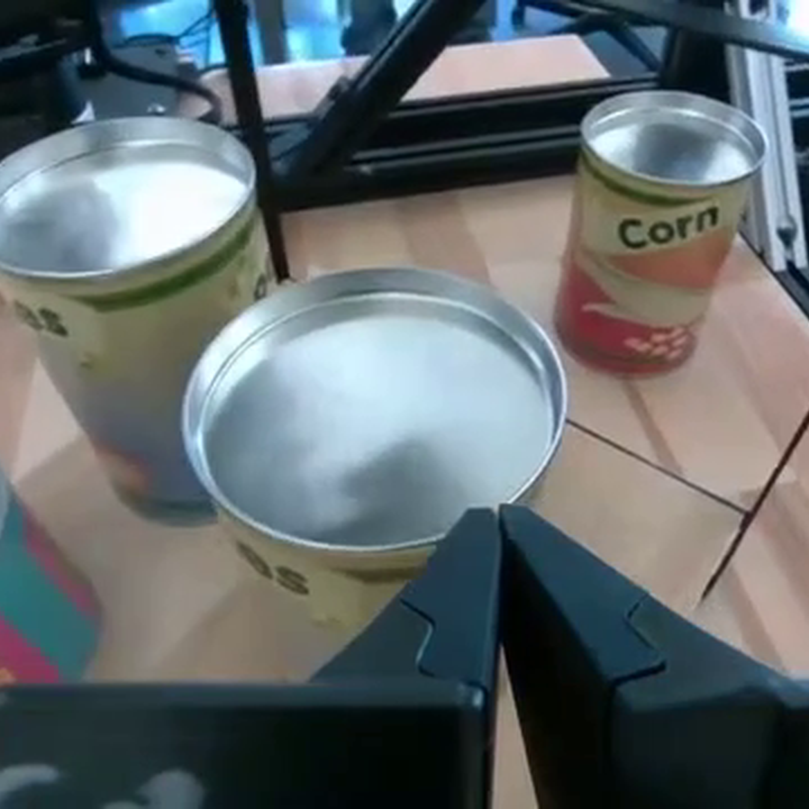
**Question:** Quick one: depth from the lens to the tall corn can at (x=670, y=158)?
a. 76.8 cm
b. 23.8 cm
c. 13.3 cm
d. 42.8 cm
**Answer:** b. 23.8 cm

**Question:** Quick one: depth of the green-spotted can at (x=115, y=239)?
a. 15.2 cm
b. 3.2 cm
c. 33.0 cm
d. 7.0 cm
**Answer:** a. 15.2 cm

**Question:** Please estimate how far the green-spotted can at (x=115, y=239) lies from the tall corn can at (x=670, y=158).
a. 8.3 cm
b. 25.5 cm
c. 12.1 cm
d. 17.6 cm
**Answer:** d. 17.6 cm

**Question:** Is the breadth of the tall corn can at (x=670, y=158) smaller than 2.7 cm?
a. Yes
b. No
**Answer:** b. No

